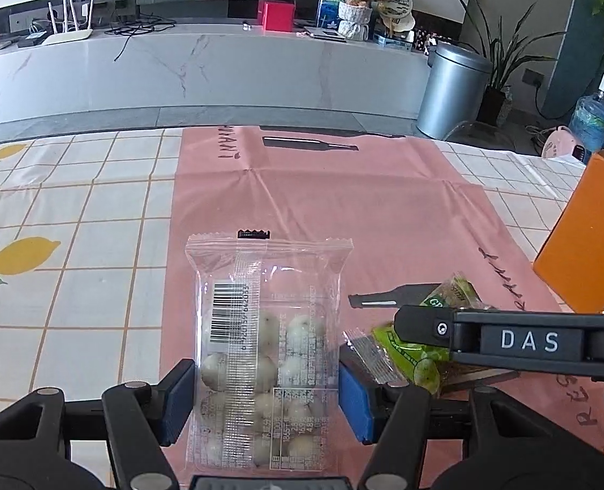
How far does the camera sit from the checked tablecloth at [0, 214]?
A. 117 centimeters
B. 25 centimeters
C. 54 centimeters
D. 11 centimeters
B. 25 centimeters
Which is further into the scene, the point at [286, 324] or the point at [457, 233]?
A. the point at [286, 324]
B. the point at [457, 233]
B. the point at [457, 233]
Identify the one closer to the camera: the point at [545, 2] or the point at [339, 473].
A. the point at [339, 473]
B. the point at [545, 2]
A. the point at [339, 473]
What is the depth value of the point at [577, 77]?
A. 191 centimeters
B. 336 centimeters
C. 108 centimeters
A. 191 centimeters
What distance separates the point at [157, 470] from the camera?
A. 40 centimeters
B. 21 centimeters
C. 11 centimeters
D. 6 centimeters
D. 6 centimeters
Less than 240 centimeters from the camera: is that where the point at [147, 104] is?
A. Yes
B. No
A. Yes
